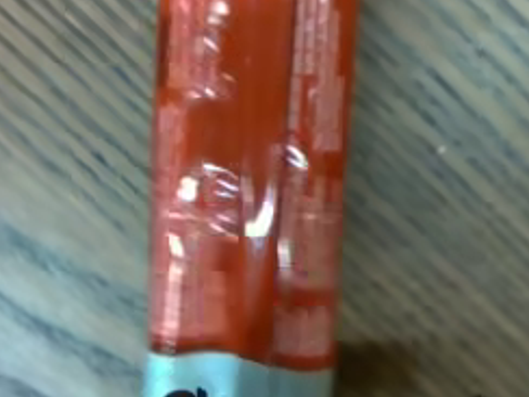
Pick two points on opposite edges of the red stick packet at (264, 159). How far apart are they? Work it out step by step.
True span ≈ 2.9 cm
Edge pixels: (153, 155), (344, 163)
Apparent span = √((344 − 153)² + (163 − 155)²) = 191 px
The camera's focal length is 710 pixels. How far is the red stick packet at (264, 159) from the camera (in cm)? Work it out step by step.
Distance = focal length × true span / apparent span = 710 × 2.9 / 191 = 10.8 cm
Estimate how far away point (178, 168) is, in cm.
10.6
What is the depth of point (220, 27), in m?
0.103
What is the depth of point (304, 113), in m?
0.105
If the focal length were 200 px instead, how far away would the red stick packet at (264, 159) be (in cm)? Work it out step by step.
Distance = focal length × true span / apparent span = 200 × 2.9 / 191 = 3.0 cm
